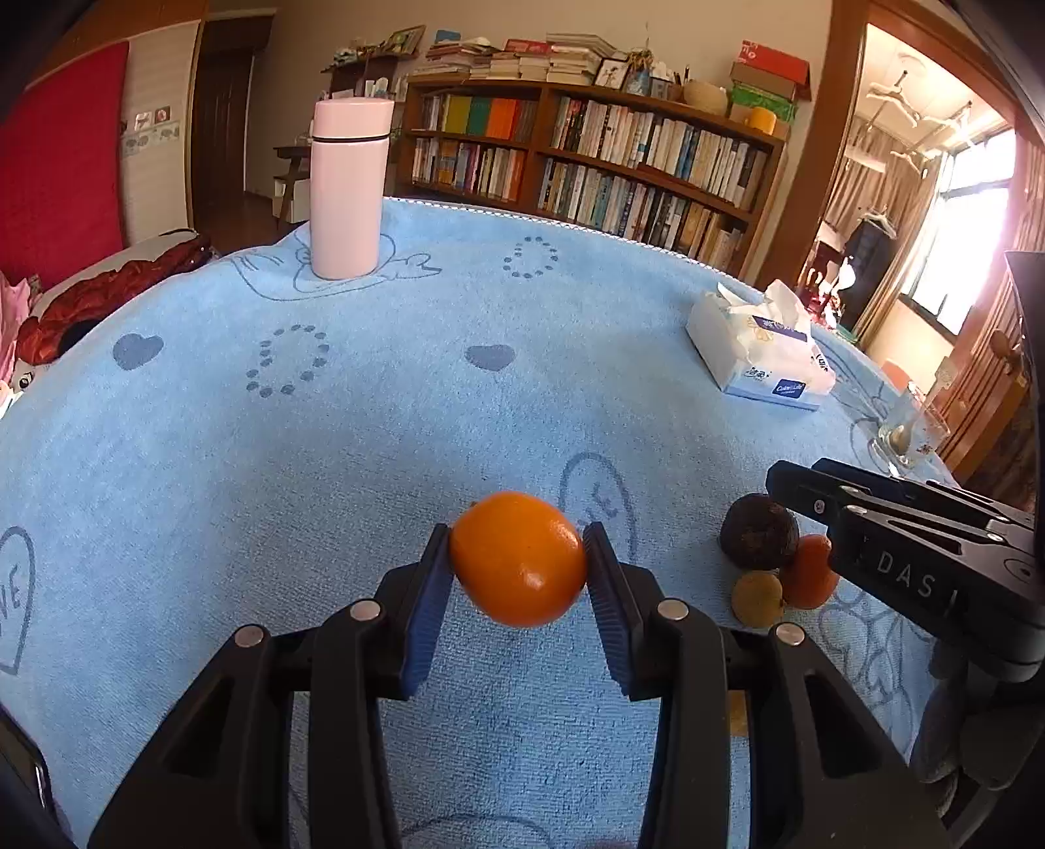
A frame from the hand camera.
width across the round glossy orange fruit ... 35 mm
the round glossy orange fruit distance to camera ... 100 mm
